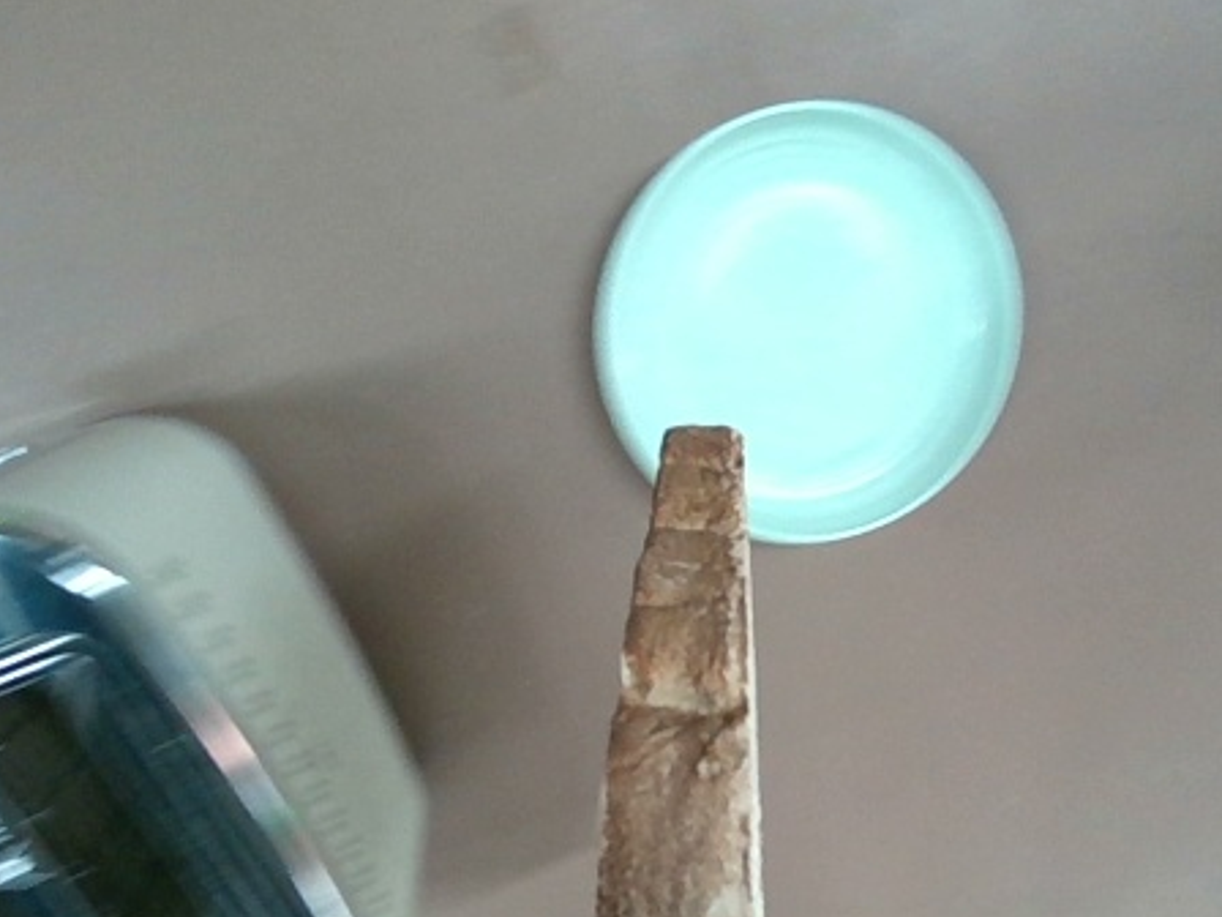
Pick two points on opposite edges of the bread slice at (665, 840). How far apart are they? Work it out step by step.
Actual size ≈ 2.0 cm
Edge pixels: (604, 840), (759, 840)
Size in the image = 759 - 604 = 155 px
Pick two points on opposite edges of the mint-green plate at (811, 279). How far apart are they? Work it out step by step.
Actual size ≈ 20.1 cm
Edge pixels: (631, 213), (993, 422)
Size in the image = sqrt((993 - 631)^2 + (422 - 213)^2) = 418 px
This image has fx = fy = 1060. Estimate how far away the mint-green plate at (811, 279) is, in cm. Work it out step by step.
Distance from the camera = focal length * actual size / size in the image = 1060 * 20.1 / 418 = 51.0 cm
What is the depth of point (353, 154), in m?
0.440
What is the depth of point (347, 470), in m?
0.482
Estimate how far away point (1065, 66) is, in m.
0.498
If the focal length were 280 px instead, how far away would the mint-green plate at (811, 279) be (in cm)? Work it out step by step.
Distance from the camera = focal length * actual size / size in the image = 280 * 20.1 / 418 = 13.5 cm
